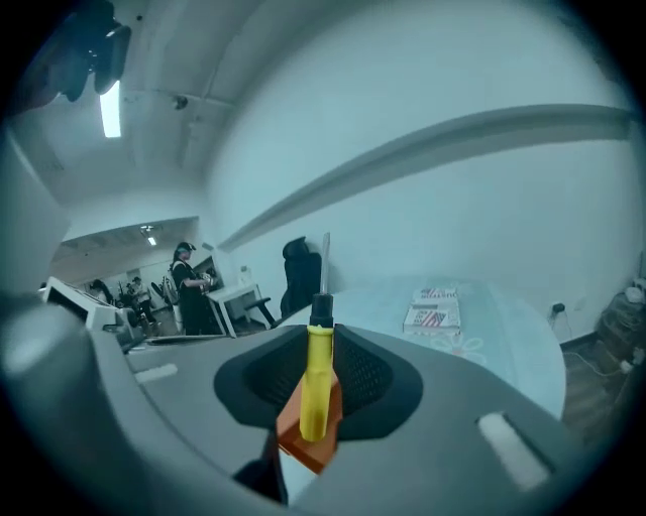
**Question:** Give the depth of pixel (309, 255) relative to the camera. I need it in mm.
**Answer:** 1157 mm

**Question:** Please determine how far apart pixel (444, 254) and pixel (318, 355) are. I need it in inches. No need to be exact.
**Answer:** 36 in

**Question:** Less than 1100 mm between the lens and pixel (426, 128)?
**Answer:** yes

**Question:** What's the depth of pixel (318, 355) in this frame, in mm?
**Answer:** 103 mm

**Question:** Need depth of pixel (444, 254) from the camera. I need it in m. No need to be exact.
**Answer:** 0.72 m

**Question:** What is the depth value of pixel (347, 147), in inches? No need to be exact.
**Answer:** 30 in

